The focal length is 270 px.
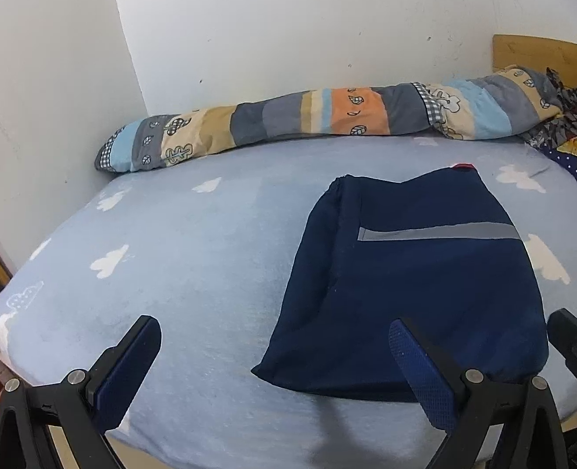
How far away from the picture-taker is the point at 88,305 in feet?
1.130

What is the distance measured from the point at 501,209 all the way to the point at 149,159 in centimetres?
100.3

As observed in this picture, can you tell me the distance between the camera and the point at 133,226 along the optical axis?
0.547 m

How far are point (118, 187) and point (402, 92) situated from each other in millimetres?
1001

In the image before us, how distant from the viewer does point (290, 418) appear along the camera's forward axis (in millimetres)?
191

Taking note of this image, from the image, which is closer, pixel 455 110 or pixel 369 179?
pixel 369 179

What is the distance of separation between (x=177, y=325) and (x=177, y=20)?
4.701 feet

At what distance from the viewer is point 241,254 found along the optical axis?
15.32 inches

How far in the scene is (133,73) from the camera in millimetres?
1104

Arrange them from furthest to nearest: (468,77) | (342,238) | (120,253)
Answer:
1. (468,77)
2. (120,253)
3. (342,238)

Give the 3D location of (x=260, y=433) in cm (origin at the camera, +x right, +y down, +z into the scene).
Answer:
(-2.1, 16.7, 18.2)

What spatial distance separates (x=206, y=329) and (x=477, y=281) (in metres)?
0.293

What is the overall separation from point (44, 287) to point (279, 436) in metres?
0.578

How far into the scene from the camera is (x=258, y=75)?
1154mm

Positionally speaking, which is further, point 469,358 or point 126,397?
point 469,358

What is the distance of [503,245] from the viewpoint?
0.239 metres

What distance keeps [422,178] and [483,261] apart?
179 millimetres

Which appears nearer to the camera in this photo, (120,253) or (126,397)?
(126,397)

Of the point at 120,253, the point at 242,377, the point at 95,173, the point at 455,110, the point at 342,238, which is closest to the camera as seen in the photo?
the point at 242,377

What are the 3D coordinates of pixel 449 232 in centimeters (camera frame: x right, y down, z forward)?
(18.7, -0.3, 27.4)

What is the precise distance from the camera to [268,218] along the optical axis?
45.9cm

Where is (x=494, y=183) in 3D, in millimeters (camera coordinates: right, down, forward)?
(423, -105, 430)

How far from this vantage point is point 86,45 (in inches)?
29.13
